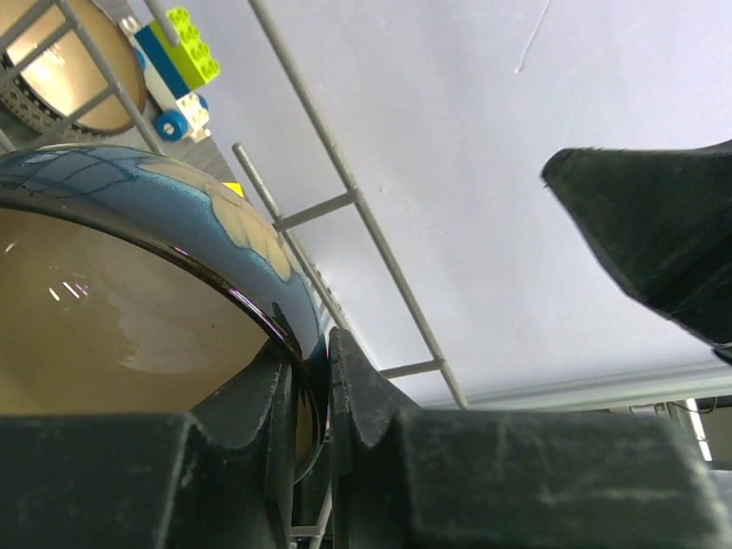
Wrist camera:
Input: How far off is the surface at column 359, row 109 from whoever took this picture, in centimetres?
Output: 51.8 centimetres.
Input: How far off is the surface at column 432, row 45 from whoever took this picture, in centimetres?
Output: 47.1 centimetres.
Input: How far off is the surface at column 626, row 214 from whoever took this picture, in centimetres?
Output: 19.2 centimetres.
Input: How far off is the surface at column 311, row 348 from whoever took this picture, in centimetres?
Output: 11.6 centimetres.
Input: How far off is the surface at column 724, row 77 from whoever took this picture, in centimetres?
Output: 45.5 centimetres.
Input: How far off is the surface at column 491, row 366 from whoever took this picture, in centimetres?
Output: 70.9 centimetres.
